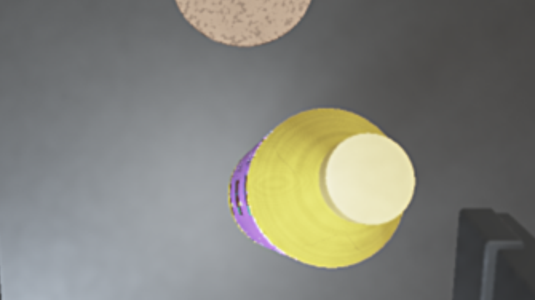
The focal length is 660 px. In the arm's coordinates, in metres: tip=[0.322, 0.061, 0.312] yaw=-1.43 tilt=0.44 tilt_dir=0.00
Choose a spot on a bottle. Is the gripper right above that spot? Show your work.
Bottle: at (345, 181)
Spot straight below the gripper: (198, 230)
Error right in the picture ≈ 0.044 m
Error up in the picture ≈ 0.021 m
Picture right, in the arm's axes = (cos(yaw), sin(yaw)) = (cos(-1.43), sin(-1.43)) = (0.140, -0.990)
Picture up, in the arm's axes = (-sin(yaw), cos(yaw)) = (0.990, 0.140)
Move = error right × picture right + error up × picture up = 0.044 × (0.140, -0.990) + 0.021 × (0.990, 0.140) = (0.027, -0.041) m
New position = tip + move = (0.322, 0.061) + (0.027, -0.041) = (0.349, 0.020) m
Length of the move = √(0.027² + (-0.041)²) = 0.049 m
Lined up (within 0.02 m)? 0.049 ≥ 0.02, so no
